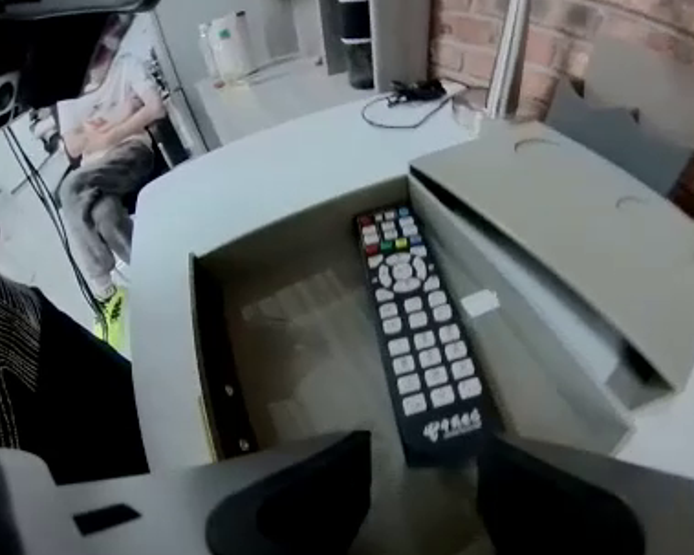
pixel of the remote control	x=411, y=321
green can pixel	Not in the image.
